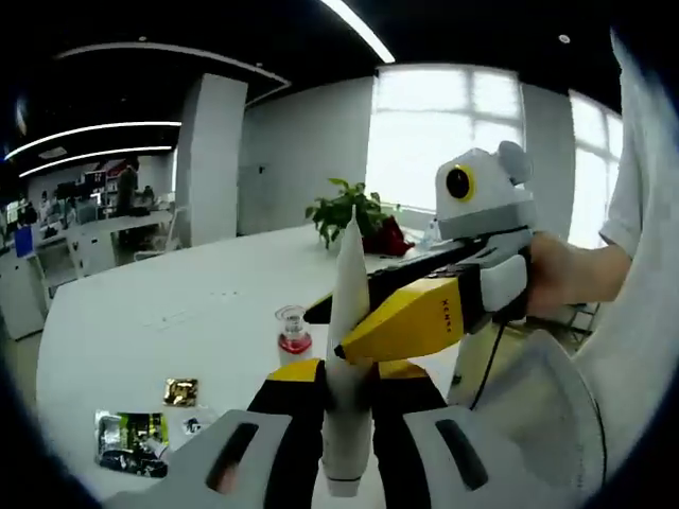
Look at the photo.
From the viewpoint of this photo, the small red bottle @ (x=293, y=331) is 25.2 cm away.
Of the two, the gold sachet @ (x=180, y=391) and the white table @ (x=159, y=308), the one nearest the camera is the gold sachet.
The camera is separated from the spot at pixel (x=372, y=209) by 102.5 cm.
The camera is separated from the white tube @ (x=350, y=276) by 10.0 cm.
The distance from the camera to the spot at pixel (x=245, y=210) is 352.4 cm.
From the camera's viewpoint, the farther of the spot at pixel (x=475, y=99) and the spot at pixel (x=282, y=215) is the spot at pixel (x=282, y=215).
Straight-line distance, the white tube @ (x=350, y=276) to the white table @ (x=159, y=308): 63.6 cm.
